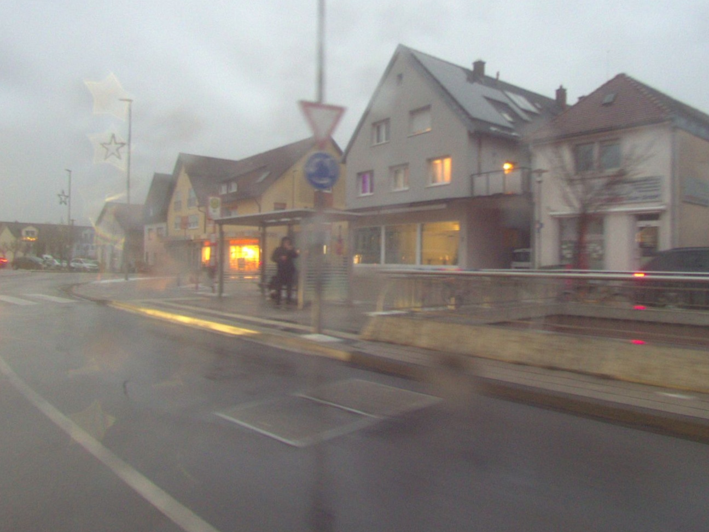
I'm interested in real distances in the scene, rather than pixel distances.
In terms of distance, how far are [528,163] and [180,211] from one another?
4207 centimetres

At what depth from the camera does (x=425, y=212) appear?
2817 cm

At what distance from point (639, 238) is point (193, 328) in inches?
681

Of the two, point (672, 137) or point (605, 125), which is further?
point (605, 125)

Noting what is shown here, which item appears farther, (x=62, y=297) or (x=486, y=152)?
(x=486, y=152)

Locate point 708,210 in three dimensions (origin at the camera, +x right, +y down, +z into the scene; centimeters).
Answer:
(1401, -213, 2139)

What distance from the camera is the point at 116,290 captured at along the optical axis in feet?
68.0

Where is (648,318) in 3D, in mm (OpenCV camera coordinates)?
(5592, 966, 10381)

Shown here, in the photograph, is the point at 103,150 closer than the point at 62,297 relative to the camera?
No

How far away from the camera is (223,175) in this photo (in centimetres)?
5963

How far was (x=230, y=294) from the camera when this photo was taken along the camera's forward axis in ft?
58.2

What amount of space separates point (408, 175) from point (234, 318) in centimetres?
1965

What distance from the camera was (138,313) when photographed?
13.4 m

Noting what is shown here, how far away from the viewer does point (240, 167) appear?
59640 mm

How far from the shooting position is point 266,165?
52.2 metres

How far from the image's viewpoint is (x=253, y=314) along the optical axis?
1180 cm

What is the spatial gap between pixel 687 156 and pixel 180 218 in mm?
50790

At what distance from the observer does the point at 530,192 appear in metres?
23.8

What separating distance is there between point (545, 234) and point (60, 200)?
39064mm

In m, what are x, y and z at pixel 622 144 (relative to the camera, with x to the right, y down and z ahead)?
(10.40, -4.60, 20.97)

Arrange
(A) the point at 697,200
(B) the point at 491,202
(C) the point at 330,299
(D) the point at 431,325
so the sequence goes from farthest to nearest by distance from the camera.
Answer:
(B) the point at 491,202
(A) the point at 697,200
(C) the point at 330,299
(D) the point at 431,325

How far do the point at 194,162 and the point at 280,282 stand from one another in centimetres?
4881

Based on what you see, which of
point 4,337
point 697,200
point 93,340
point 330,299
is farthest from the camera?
point 697,200
